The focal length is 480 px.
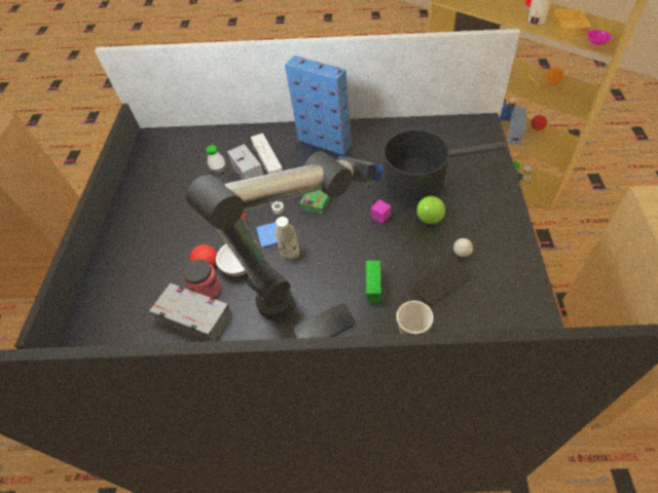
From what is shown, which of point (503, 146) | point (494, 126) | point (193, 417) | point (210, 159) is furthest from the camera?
point (494, 126)

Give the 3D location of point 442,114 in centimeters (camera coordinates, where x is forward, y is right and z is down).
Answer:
(169.5, 41.1, -47.8)

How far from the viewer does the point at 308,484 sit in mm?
1594

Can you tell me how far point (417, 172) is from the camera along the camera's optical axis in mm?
1529

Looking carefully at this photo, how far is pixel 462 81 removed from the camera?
1584mm

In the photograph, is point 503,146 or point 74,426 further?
point 503,146

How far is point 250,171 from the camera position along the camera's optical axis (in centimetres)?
151.0

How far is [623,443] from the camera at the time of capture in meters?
1.796

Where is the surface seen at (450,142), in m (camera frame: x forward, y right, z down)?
(1.606, 0.418, -0.359)

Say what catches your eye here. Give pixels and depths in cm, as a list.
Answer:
- bottle (287, 239): 129.2 cm
- block (373, 281): 124.3 cm
- jar (202, 277): 124.3 cm
- ball (463, 248): 128.3 cm

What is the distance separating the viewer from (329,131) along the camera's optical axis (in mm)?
1562

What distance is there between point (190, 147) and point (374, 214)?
2.373 ft

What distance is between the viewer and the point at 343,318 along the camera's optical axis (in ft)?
4.038

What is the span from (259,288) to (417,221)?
0.528 m

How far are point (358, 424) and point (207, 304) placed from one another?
486mm

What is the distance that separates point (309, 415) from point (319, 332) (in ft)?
0.808

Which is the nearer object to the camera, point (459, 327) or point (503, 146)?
point (459, 327)

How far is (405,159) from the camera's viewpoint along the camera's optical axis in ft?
5.145
